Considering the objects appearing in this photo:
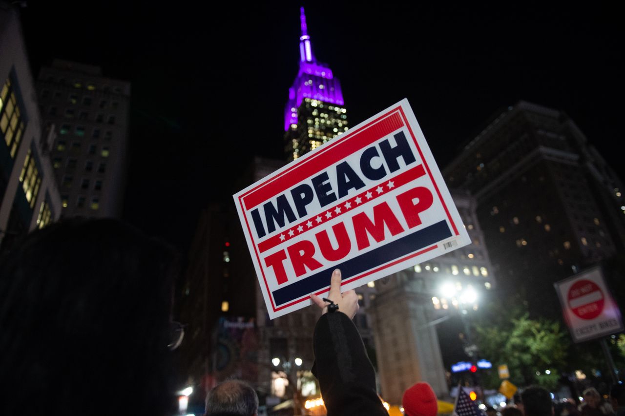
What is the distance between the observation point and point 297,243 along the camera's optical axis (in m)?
3.35

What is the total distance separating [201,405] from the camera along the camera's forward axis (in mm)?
23281

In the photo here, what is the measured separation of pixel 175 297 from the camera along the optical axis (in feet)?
5.07

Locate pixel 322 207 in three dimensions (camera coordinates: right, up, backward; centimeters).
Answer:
(8, 1, -332)

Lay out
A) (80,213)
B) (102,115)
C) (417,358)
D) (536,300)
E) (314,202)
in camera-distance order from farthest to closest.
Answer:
(102,115) → (80,213) → (536,300) → (417,358) → (314,202)

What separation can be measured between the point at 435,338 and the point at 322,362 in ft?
72.1

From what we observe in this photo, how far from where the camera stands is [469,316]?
46.1 m

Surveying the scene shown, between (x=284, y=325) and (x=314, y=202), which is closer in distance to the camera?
(x=314, y=202)

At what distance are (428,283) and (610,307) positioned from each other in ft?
238

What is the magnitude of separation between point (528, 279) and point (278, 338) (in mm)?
40284

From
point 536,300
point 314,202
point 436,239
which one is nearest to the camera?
point 436,239

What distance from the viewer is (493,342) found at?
123 ft

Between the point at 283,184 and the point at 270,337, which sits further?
the point at 270,337

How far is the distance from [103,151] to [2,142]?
166 ft

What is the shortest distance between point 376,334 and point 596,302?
51.7 ft

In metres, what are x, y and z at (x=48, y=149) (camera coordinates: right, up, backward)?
(-20.42, 4.51, -30.27)

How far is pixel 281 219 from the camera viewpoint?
3479mm

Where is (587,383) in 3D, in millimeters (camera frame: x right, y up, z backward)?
(24885, -15876, -35438)

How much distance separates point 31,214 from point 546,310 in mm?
52714

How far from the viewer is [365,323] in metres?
71.1

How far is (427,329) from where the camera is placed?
2177cm

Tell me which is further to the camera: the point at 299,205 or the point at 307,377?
the point at 307,377

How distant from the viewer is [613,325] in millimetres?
8953
